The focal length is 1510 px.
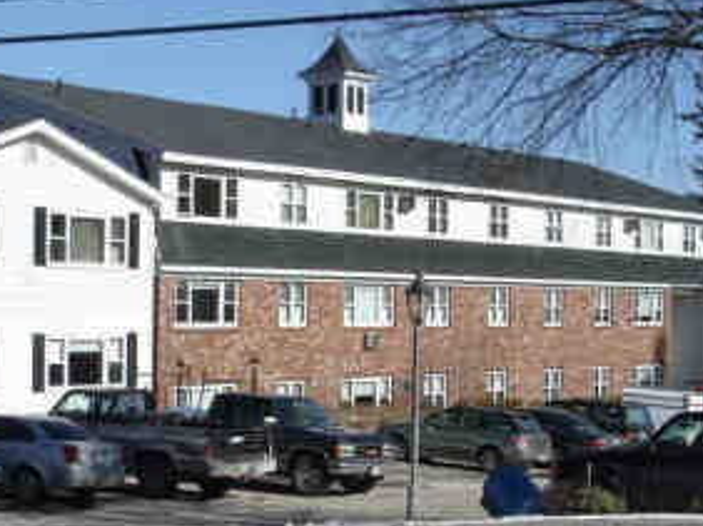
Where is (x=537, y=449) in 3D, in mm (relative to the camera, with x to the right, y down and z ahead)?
(4062, 4113, 33537)

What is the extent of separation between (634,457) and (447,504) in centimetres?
504

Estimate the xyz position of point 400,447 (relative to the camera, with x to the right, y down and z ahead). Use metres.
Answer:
(1.13, 4.31, 35.38)

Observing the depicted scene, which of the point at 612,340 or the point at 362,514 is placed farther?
the point at 612,340

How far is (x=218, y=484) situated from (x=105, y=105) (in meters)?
19.1

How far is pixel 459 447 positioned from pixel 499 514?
15215 mm

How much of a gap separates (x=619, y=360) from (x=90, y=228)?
24.4m

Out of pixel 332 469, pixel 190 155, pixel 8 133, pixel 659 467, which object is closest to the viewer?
pixel 659 467

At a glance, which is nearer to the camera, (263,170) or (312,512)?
(312,512)

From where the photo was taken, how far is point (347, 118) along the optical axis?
54877 millimetres

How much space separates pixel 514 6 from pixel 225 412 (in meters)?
11.4

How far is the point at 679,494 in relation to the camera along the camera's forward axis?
21.5 meters

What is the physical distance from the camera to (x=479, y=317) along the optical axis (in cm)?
4792

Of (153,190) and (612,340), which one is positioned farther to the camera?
(612,340)

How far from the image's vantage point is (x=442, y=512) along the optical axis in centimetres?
2482

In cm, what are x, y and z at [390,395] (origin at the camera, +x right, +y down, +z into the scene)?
(113, 387, 4441)

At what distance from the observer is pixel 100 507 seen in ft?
79.6

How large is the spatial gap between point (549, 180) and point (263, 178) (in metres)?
14.9

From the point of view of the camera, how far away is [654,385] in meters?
55.5

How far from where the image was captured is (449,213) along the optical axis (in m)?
49.6

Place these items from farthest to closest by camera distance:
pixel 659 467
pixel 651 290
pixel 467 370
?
pixel 651 290 → pixel 467 370 → pixel 659 467

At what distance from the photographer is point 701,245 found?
61.8m

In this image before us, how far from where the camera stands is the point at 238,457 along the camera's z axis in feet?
84.2
